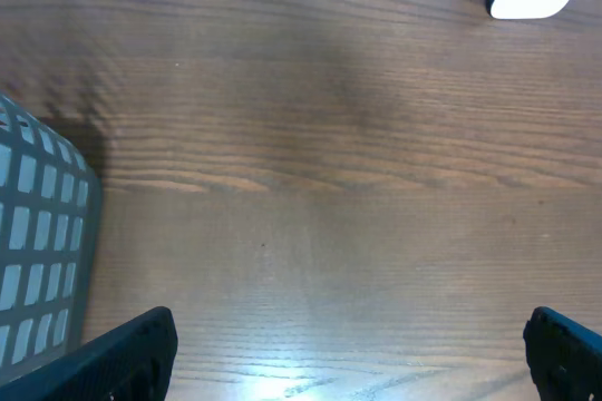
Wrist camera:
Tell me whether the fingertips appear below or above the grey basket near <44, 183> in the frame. Below.
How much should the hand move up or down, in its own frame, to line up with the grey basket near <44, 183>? 1.0 inches down.
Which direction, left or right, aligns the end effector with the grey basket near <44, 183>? Left.
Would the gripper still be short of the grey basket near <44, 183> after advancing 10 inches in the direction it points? No.
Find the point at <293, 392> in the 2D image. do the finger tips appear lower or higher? Higher.
